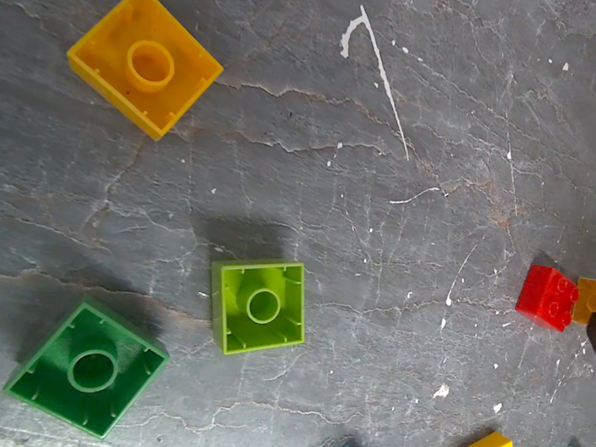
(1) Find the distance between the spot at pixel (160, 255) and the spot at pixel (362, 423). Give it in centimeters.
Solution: I'd say 12.3 centimeters.
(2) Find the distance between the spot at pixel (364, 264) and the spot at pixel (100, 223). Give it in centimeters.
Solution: I'd say 10.9 centimeters.
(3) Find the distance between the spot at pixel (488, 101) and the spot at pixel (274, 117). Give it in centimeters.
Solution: I'd say 12.9 centimeters.
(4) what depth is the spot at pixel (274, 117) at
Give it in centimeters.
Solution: The camera is 20.7 centimeters from the spot at pixel (274, 117).
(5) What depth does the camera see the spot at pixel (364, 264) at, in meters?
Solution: Depth: 0.223 meters.
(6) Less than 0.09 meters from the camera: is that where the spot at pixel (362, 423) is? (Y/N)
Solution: N
